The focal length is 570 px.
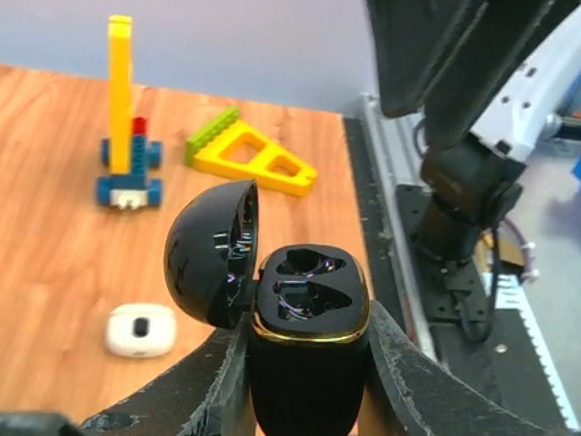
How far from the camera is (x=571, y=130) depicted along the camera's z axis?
846 millimetres

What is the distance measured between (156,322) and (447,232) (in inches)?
11.51

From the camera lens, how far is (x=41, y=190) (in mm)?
573

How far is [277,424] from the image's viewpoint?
11.3 centimetres

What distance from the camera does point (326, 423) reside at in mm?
113

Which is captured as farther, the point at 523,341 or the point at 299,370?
the point at 523,341

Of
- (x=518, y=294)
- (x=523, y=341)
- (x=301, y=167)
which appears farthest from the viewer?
(x=301, y=167)

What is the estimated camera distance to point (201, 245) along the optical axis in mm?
99

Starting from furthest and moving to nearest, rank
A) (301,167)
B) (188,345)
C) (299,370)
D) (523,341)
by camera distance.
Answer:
1. (301,167)
2. (523,341)
3. (188,345)
4. (299,370)

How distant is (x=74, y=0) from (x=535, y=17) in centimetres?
67.1

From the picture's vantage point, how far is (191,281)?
0.097m

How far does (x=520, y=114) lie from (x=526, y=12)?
298mm

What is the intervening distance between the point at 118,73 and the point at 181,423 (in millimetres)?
471

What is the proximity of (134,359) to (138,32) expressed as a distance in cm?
47.8

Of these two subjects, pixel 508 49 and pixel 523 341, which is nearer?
pixel 508 49

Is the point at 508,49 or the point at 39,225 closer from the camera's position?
the point at 508,49

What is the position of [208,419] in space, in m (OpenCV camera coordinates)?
(-0.011, 0.027, 0.075)

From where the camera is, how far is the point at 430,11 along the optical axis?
19.0 centimetres

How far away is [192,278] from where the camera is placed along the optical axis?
0.097 metres

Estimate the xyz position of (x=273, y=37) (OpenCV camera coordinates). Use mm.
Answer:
(-22, -240, 776)

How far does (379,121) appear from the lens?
795mm

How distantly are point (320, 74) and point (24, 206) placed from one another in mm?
437

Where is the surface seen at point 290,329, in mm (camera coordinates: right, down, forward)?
(0, 20, 103)
